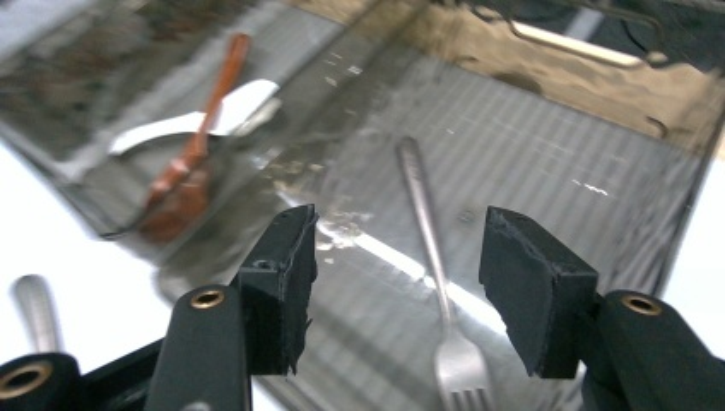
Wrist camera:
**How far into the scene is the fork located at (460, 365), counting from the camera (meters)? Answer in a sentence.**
The estimated depth of the fork located at (460, 365) from the camera is 0.184 m.

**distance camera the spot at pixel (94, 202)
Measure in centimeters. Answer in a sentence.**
The distance from the camera to the spot at pixel (94, 202) is 26.6 cm.

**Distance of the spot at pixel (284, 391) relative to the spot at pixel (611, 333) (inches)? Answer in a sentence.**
Measured in 3D, the distance from the spot at pixel (611, 333) to the spot at pixel (284, 391) is 6.6 in.

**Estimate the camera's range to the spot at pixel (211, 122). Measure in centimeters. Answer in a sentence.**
The spot at pixel (211, 122) appears at a camera distance of 26.7 cm.

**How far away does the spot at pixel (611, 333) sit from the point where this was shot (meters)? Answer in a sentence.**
The range from the camera to the spot at pixel (611, 333) is 0.061 m.

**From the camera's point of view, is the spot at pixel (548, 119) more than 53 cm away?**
No.

